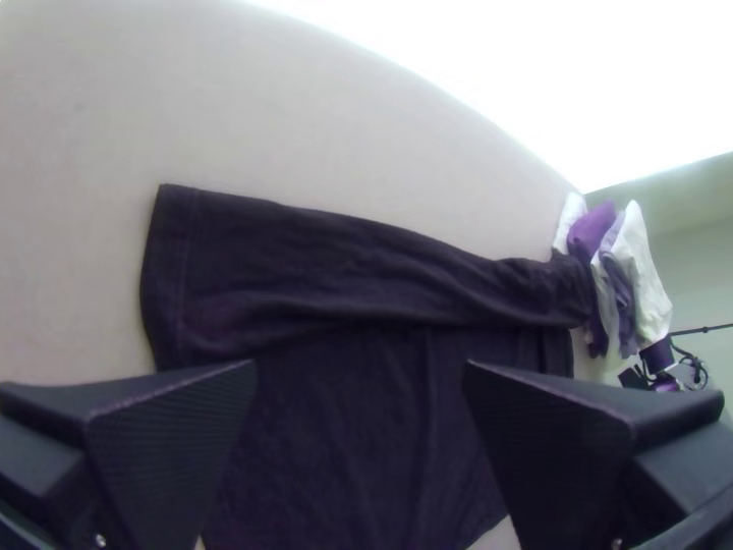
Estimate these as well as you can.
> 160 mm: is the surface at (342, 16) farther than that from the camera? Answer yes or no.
yes
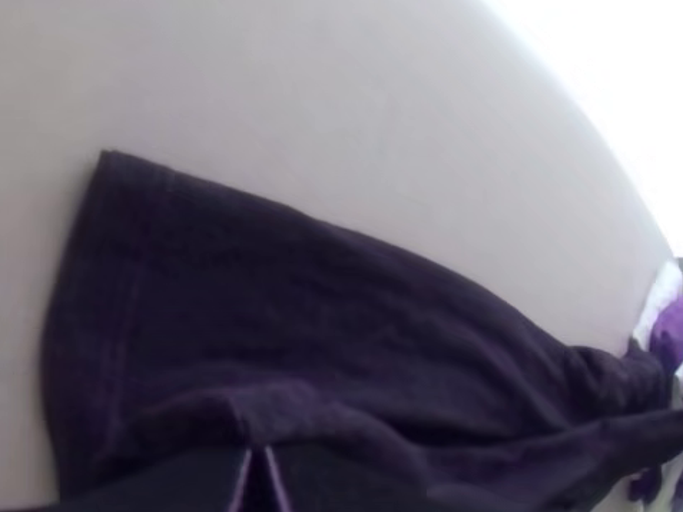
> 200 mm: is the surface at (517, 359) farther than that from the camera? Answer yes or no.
yes
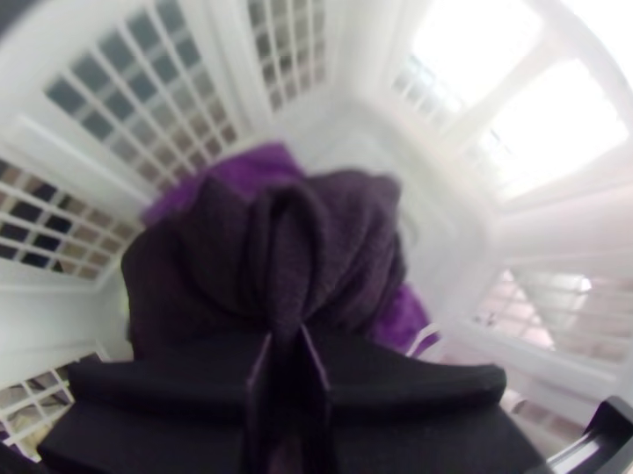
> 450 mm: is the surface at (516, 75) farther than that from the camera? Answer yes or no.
no
